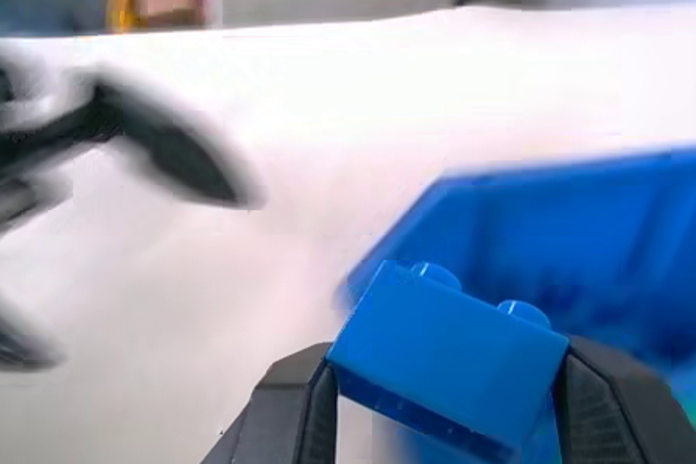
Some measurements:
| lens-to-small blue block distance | 0.09 metres. |
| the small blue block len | 0.03 metres. |
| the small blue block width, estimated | 0.02 metres. |
